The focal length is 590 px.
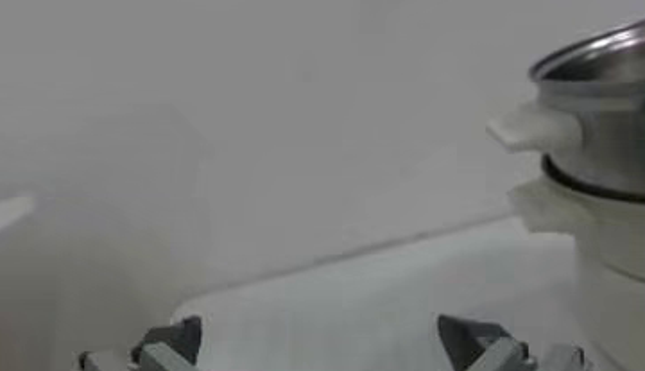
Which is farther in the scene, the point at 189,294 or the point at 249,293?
the point at 189,294

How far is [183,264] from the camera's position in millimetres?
780

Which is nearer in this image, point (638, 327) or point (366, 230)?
point (638, 327)

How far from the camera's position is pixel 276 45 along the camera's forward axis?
707 mm

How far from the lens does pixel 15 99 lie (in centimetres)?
71.6

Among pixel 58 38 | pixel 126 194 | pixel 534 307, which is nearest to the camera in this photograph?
pixel 534 307

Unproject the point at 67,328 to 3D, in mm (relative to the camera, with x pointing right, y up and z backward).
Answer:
(-360, -202, -807)

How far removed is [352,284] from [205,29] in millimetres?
349

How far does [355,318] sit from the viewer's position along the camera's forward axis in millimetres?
610

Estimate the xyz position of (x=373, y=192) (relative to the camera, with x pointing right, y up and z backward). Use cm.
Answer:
(6.4, -0.9, -75.8)

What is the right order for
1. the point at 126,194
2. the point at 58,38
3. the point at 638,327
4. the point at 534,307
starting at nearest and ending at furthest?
the point at 638,327 → the point at 534,307 → the point at 58,38 → the point at 126,194

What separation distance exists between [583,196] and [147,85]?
1.711 feet

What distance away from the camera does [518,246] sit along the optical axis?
0.67 m

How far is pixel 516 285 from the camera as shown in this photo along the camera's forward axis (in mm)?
591

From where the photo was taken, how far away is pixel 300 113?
2.391 feet

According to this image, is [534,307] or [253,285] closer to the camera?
[534,307]

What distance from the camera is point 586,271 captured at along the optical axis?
0.43m

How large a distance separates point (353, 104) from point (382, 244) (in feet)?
0.61

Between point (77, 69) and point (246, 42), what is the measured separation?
8.30 inches

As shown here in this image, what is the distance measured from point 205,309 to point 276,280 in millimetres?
97

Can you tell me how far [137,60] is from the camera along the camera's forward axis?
0.71m

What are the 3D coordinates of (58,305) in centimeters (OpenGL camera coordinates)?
(-36.8, -16.7, -79.6)

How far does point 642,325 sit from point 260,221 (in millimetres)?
477
